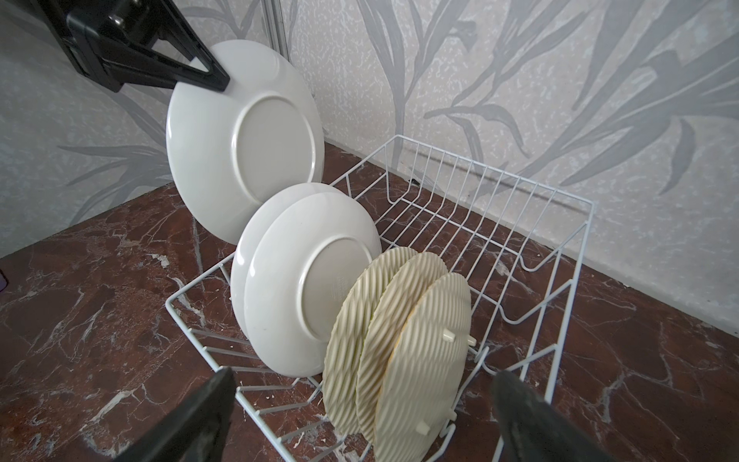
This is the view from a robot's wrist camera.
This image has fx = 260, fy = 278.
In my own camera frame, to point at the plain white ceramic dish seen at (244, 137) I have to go up.
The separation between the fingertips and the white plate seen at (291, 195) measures 211 millimeters.
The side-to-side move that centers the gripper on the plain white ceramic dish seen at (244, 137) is 113 millimeters to the left.
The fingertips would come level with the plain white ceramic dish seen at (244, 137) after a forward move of 197 millimeters.
